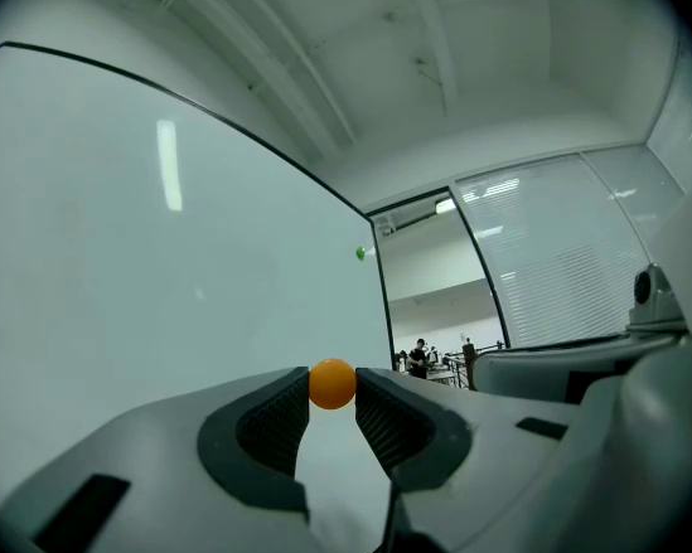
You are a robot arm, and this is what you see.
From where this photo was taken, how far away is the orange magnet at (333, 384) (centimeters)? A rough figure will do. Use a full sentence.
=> The picture puts the orange magnet at (333, 384) at a depth of 11 centimeters.
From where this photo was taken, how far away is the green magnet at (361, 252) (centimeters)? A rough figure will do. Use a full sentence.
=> The picture puts the green magnet at (361, 252) at a depth of 47 centimeters.
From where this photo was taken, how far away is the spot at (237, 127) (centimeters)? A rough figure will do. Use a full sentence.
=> The picture puts the spot at (237, 127) at a depth of 28 centimeters.
